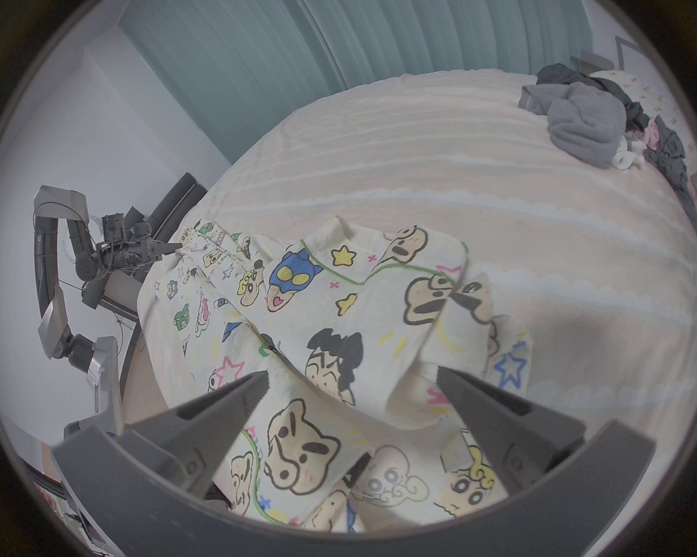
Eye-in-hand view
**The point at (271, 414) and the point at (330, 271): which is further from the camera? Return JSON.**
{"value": "point at (330, 271)"}

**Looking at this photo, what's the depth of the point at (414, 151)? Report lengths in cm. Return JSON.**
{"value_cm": 22.1}

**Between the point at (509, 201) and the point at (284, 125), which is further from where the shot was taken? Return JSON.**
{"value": "point at (284, 125)"}

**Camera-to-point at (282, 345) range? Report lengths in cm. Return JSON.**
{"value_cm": 13.4}

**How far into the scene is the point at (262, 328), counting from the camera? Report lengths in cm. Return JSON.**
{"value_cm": 15.7}

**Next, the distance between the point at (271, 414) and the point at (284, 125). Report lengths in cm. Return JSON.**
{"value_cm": 112.3}

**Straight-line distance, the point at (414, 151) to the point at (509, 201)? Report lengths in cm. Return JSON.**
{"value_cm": 14.8}

